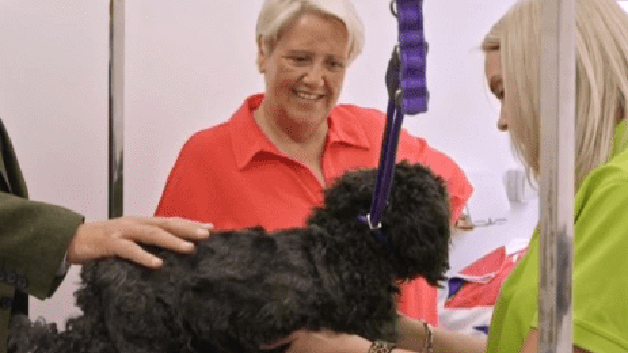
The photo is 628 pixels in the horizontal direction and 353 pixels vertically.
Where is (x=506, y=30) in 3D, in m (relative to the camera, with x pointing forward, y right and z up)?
(1.60, 0.28, 0.21)

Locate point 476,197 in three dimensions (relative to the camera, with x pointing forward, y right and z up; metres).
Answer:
(3.84, 0.58, -0.08)

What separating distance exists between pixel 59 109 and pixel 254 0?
2.43 feet

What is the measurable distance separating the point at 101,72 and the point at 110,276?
1534 millimetres

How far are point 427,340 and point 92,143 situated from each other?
1.45 m

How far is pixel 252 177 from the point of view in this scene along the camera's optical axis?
2.56 metres

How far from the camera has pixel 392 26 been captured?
365cm

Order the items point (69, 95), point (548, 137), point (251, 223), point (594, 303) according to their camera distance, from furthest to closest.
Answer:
point (69, 95) → point (251, 223) → point (594, 303) → point (548, 137)

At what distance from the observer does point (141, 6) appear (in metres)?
3.16

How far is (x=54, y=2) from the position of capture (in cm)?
300

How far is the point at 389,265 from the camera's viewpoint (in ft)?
5.62

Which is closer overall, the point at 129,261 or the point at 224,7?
the point at 129,261

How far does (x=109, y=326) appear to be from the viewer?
1.64 meters

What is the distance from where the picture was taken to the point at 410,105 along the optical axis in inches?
50.1

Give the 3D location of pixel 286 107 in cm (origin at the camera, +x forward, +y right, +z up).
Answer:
(256, -7, 16)

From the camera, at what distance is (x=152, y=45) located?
3194 millimetres

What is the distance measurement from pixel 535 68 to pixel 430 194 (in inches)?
10.8

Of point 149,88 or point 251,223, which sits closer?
point 251,223

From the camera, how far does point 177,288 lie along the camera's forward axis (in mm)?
1632

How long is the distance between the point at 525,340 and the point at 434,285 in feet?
0.92

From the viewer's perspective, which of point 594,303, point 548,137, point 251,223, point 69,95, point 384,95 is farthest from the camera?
point 384,95

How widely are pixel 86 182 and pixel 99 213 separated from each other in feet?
0.34
